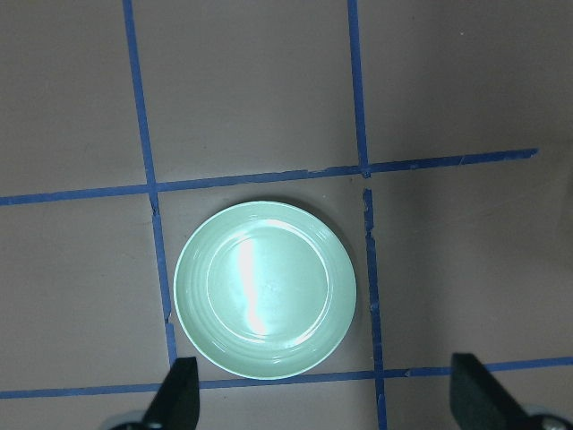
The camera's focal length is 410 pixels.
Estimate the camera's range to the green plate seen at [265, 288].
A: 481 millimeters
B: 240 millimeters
A
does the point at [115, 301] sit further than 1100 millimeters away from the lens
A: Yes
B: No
B
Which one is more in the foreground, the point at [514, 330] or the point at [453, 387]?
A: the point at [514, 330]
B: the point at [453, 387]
B
